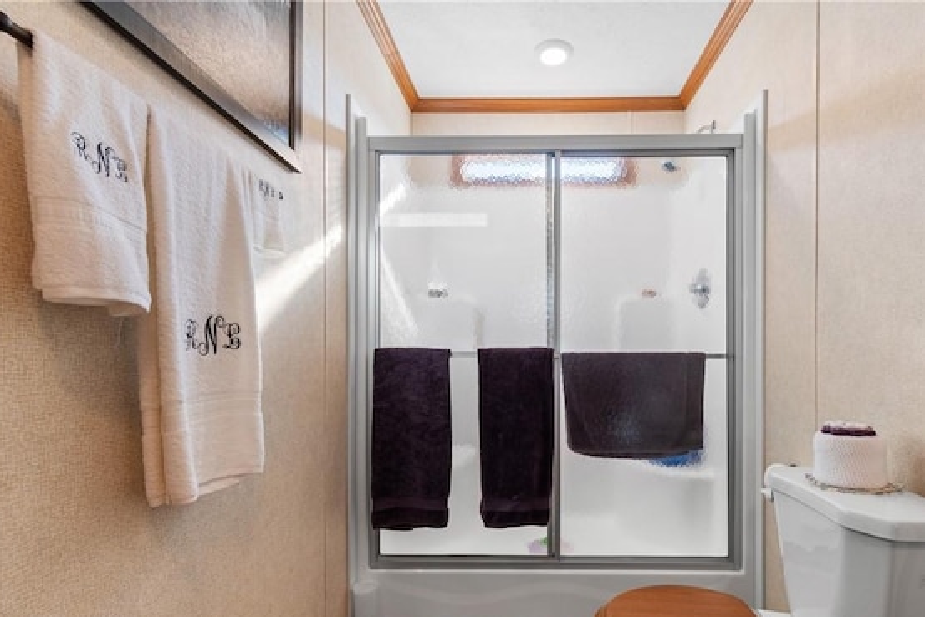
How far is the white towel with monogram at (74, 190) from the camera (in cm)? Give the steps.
Edge pixels: (64, 46), (72, 305)
Real span ≈ 31.6 cm
Span in pixels = √((72 − 64)² + (305 − 46)²) = 259 px
Focal length ≈ 500 px
Depth = focal length × real span ÷ span in pixels = 500 × 31.6 ÷ 259 = 61.0 cm
